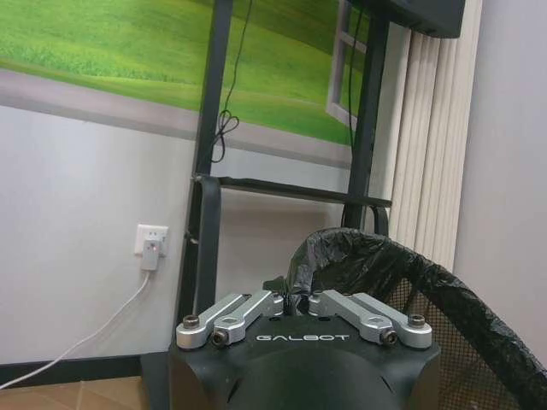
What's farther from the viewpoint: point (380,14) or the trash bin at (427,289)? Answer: Point (380,14).
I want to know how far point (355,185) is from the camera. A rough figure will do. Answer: 110 cm.
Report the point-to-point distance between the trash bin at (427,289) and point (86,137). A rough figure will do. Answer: 89 cm.
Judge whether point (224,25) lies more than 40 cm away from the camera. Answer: Yep.
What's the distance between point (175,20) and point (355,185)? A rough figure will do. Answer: 73 cm.
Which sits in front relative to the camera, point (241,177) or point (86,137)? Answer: Point (86,137).
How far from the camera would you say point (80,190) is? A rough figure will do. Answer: 87 cm.
